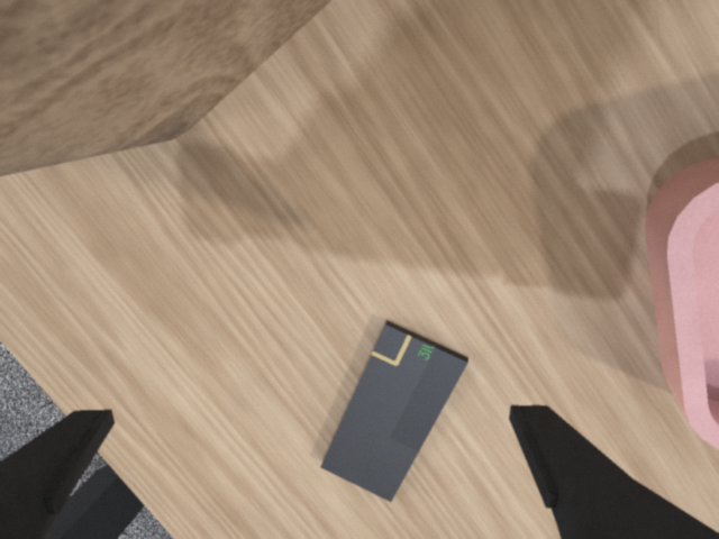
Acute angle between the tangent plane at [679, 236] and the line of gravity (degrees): 90°
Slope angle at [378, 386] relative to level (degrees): 0°
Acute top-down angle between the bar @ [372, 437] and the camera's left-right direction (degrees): 69°
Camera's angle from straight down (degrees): 25°
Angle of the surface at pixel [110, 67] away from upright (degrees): 0°
